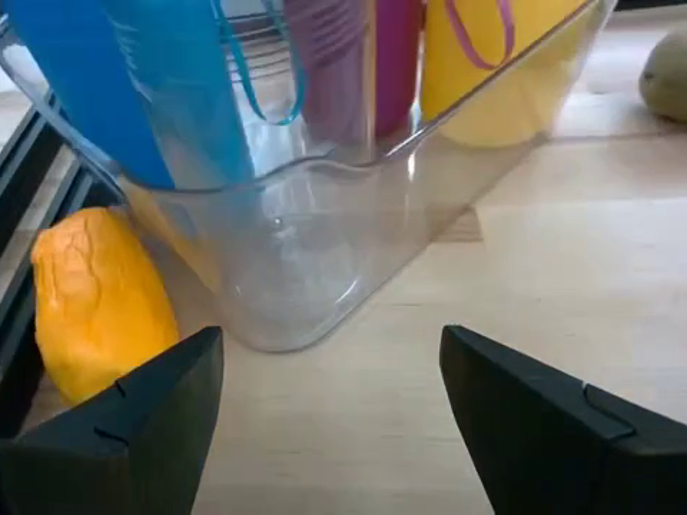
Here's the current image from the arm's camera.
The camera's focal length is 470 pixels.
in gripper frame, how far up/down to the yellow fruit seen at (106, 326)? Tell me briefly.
Shift 23 mm down.
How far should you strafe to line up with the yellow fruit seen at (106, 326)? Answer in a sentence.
For the fingers to line up with the yellow fruit seen at (106, 326), the hand should shift 77 mm to the left.
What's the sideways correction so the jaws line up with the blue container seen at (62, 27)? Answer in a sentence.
The lateral move that lines the hand up with the blue container seen at (62, 27) is 86 mm to the left.
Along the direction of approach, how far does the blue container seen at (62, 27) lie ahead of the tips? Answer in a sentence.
Projected onto the approach axis, the distance from the fingertips to the blue container seen at (62, 27) comes to 70 mm.
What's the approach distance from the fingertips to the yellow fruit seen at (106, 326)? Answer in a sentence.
The approach-axis offset between the TCP and the yellow fruit seen at (106, 326) is 50 mm.
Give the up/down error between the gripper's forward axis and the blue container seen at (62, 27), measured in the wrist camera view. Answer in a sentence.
The TCP, moving up or down in the tool frame to center on the blue container seen at (62, 27), needs to go 76 mm up.
